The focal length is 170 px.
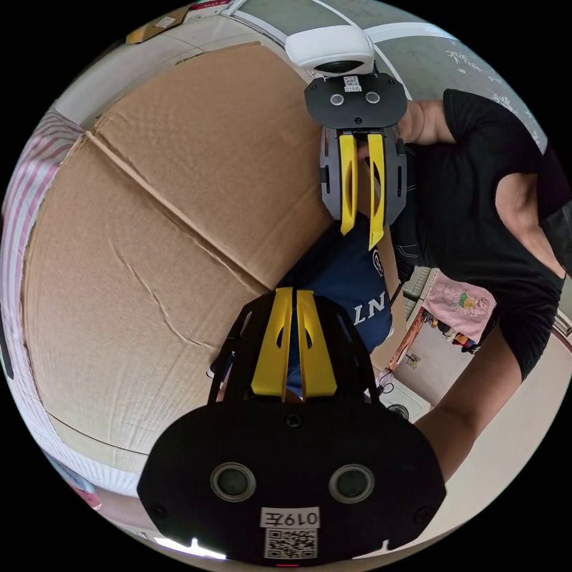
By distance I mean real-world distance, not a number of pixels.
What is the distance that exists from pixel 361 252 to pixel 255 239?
124mm

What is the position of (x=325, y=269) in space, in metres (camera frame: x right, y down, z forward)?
(0.040, -0.025, 0.182)

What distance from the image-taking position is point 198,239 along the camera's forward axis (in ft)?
0.44

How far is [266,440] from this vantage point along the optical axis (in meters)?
0.04

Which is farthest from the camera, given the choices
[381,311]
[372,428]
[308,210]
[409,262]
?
[409,262]

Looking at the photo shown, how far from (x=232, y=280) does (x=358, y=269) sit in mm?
147

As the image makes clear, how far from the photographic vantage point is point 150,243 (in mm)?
110

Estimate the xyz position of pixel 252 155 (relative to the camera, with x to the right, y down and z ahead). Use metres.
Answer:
(-0.036, -0.132, 0.129)

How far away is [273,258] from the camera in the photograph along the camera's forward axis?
7.19 inches

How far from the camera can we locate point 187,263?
0.14m

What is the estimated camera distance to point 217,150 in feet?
0.36

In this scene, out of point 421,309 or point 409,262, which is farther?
point 421,309

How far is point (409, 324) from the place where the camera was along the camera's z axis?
1.01m

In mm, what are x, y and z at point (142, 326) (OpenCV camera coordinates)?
(-145, 34, 125)

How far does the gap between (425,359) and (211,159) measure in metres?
1.97

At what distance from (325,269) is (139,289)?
0.619 ft

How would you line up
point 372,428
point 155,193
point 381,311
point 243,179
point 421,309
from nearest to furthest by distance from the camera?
point 372,428
point 155,193
point 243,179
point 381,311
point 421,309

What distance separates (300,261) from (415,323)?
126.3 cm

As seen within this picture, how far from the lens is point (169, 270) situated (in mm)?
127

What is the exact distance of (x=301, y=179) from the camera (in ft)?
0.54

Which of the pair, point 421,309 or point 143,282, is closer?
point 143,282

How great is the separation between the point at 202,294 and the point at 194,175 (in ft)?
0.36
